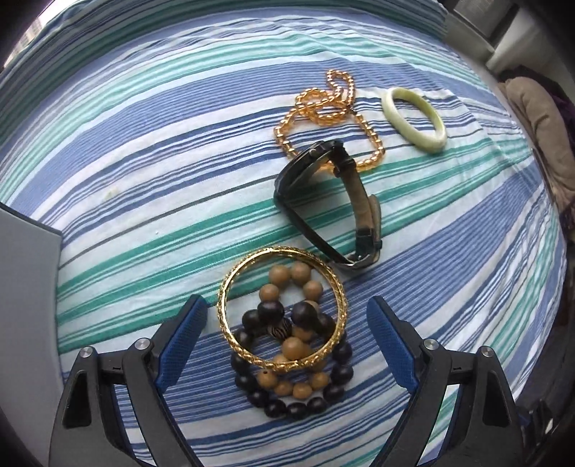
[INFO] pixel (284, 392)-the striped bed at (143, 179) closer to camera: pixel (284, 392)
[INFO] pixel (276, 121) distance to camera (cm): 14.9
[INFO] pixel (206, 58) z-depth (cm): 16.2
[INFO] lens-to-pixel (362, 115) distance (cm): 16.1
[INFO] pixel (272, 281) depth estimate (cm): 11.8
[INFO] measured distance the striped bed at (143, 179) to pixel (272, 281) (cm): 11.1
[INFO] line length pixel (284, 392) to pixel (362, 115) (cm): 20.9
